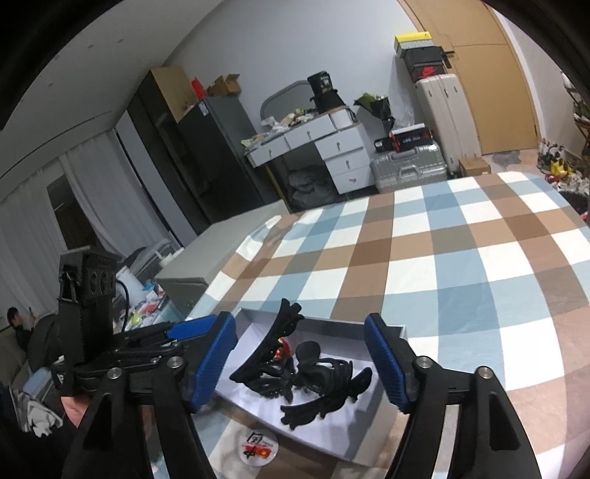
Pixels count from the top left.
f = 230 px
Compute the depth of point <166, 83> in camera coordinates. In centimeters, please. Just the number. 162.0
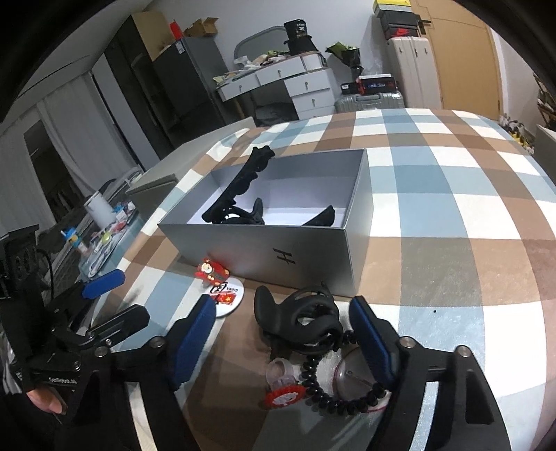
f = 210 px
Compute the depth of point <356, 156> in camera coordinates. In centimeters, please. Just the number. 15.6
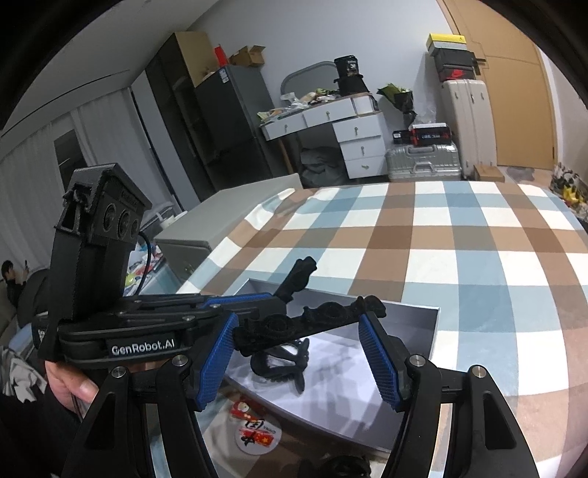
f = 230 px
Compute the depth of point <319, 368> in camera coordinates. In centimeters, please. Just the number. 18.6
